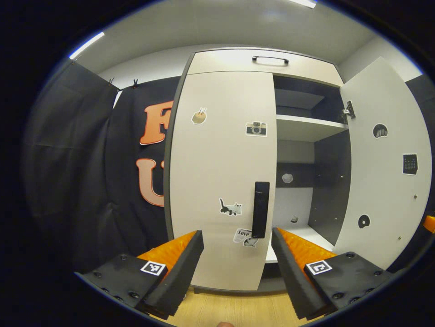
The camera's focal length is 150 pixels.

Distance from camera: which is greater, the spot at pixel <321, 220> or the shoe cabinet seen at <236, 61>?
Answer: the spot at pixel <321, 220>
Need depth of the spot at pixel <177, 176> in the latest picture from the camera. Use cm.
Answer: 35.7cm
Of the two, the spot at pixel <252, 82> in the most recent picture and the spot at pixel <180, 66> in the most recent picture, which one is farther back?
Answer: the spot at pixel <180, 66> in the most recent picture
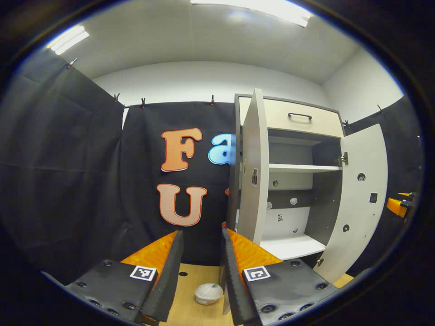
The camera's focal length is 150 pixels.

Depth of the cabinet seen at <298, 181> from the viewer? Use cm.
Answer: 78.5cm
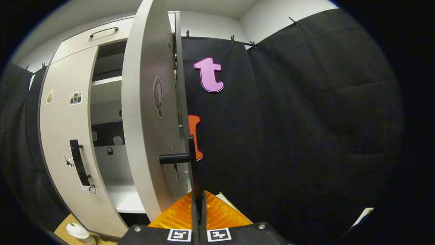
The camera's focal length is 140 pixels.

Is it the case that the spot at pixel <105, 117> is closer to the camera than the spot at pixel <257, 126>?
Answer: yes
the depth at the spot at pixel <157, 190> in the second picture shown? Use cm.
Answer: 93.2cm
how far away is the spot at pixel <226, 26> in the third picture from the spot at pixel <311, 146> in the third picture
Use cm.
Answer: 166.2cm
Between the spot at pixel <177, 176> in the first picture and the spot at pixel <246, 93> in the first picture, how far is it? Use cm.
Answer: 30.3cm
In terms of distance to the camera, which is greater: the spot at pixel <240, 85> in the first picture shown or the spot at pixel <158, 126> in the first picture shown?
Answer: the spot at pixel <158, 126> in the first picture shown
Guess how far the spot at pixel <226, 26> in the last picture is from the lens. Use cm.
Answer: 132.5cm
